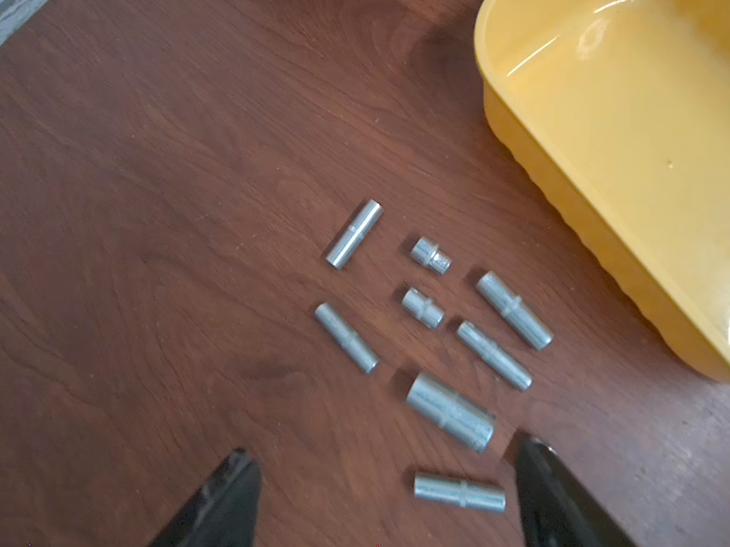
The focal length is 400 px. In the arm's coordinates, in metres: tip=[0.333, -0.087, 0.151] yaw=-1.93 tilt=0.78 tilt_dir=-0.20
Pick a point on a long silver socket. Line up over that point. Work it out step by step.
Long silver socket: at (434, 400)
Going straight down, the gripper lands at: (431, 401)
Gap right in the picture ~ 0.001 m
Gap up in the picture ~ 0.000 m
Picture right, in the arm's axes = (cos(yaw), sin(yaw)) = (cos(-1.93), sin(-1.93)) = (-0.352, -0.936)
Picture up, in the arm's axes = (-sin(yaw), cos(yaw)) = (0.936, -0.352)
Move = gap right * picture right + gap up * picture up = 0.001 * (-0.352, -0.936) + 0.000 * (0.936, -0.352) = (0.000, -0.001) m
Goal = tip + move = (0.333, -0.087) + (0.000, -0.001) = (0.333, -0.088) m
Distance to move = sqrt(0.000**2 + (-0.001)**2) = 0.001 m
Already lined up (within 0.02 m)? 0.001 < 0.02, so yes
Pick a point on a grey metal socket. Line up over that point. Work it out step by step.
Grey metal socket: at (326, 315)
Going straight down, the gripper lands at: (431, 401)
Gap right in the picture ~ -0.062 m
Gap up in the picture ~ 0.044 m
Picture right, in the arm's axes = (cos(yaw), sin(yaw)) = (cos(-1.93), sin(-1.93)) = (-0.352, -0.936)
Picture up, in the arm's axes = (-sin(yaw), cos(yaw)) = (0.936, -0.352)
Move = gap right * picture right + gap up * picture up = -0.062 * (-0.352, -0.936) + 0.044 * (0.936, -0.352) = (0.063, 0.043) m
Goal = tip + move = (0.333, -0.087) + (0.063, 0.043) = (0.396, -0.044) m
Distance to move = sqrt(0.063**2 + 0.043**2) = 0.076 m
Already lined up (within 0.02 m)? 0.076 >= 0.02, so no
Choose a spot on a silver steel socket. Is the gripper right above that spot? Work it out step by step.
Silver steel socket: at (350, 240)
Going straight down, the gripper lands at: (431, 401)
Gap right in the picture ~ -0.049 m
Gap up in the picture ~ 0.087 m
Picture right, in the arm's axes = (cos(yaw), sin(yaw)) = (cos(-1.93), sin(-1.93)) = (-0.352, -0.936)
Picture up, in the arm's axes = (-sin(yaw), cos(yaw)) = (0.936, -0.352)
Move = gap right * picture right + gap up * picture up = -0.049 * (-0.352, -0.936) + 0.087 * (0.936, -0.352) = (0.099, 0.015) m
Goal = tip + move = (0.333, -0.087) + (0.099, 0.015) = (0.432, -0.072) m
Distance to move = sqrt(0.099**2 + 0.015**2) = 0.100 m
Lined up (within 0.02 m)? 0.100 >= 0.02, so no
